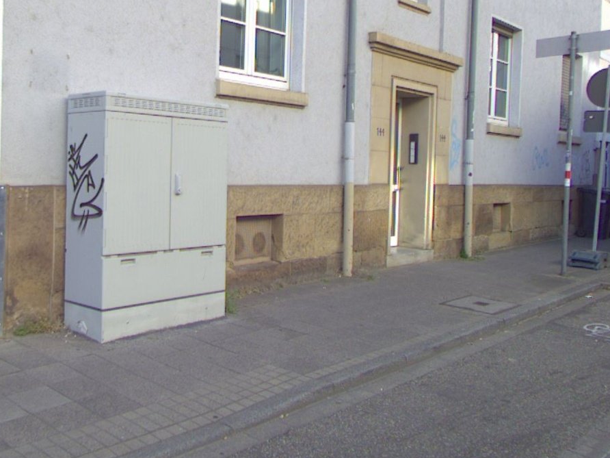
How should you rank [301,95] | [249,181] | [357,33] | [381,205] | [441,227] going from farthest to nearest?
[441,227], [381,205], [357,33], [301,95], [249,181]

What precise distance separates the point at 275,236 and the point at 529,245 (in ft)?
22.5

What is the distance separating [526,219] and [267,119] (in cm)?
778

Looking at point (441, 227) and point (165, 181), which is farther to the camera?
point (441, 227)

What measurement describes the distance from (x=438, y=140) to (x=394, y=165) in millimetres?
1349

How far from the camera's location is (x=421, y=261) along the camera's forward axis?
10059 mm

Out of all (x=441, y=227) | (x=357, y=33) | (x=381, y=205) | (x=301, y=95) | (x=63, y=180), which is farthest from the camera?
(x=441, y=227)

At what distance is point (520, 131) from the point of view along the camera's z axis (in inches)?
522

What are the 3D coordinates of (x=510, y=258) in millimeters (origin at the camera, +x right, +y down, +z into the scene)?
(3005, 398, 11171)

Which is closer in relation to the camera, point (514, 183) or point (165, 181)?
point (165, 181)

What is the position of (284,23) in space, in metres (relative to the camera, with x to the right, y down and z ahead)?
(-0.24, -2.31, 7.91)

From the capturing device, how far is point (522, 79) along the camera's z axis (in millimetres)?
13350

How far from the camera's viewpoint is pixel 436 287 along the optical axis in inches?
322

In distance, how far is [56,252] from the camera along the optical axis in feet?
17.0

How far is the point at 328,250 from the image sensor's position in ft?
27.6

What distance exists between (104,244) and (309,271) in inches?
140

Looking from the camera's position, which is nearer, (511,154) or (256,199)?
(256,199)

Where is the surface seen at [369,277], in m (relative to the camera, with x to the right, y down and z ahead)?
(0.73, 0.54, 8.47)

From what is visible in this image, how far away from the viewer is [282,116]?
752 centimetres

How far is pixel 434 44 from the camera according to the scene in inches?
414

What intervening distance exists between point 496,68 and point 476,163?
2.30 metres

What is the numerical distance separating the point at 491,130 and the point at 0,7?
9198 millimetres

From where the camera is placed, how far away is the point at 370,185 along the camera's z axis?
9075 mm
